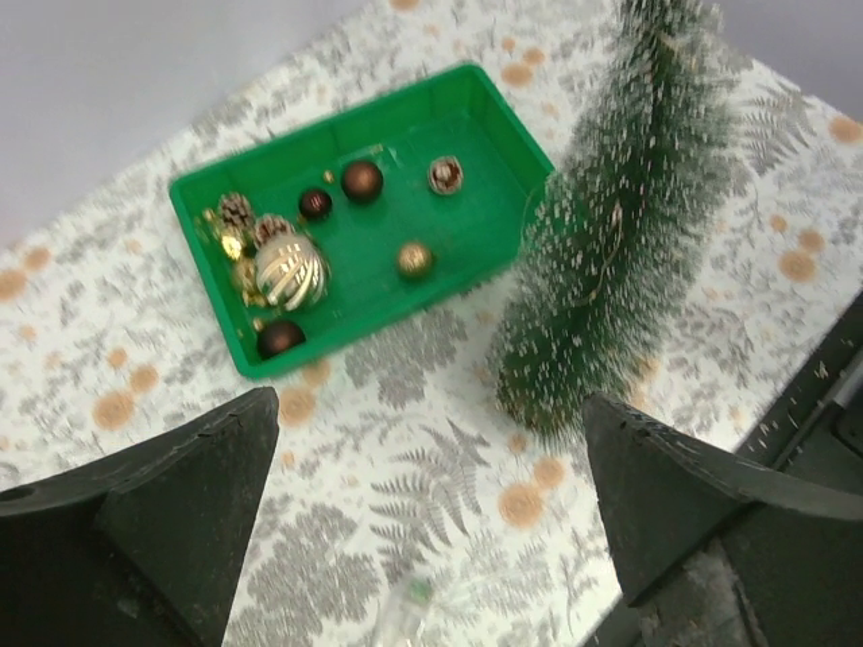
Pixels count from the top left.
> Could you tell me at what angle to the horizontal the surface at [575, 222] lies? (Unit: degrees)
62°
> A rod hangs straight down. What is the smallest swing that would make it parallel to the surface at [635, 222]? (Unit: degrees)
33°
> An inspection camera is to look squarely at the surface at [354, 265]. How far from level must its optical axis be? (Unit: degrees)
90°
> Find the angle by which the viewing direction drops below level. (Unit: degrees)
69°
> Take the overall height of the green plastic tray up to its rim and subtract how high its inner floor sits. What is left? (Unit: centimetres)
5.9 centimetres
